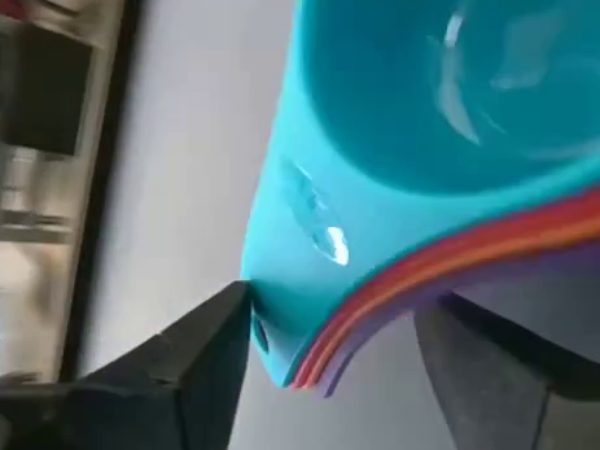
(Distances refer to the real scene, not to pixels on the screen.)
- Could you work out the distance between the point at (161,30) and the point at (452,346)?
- About 27.4 centimetres.
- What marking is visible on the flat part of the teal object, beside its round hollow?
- There is a shiny, elongated oval marking on it.
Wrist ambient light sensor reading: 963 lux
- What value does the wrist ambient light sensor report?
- The wrist ambient light sensor reports 963 lux.
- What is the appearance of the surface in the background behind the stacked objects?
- A plain grey surface
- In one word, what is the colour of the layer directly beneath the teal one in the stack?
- Red
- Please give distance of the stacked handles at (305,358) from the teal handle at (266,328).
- About 1.3 centimetres.
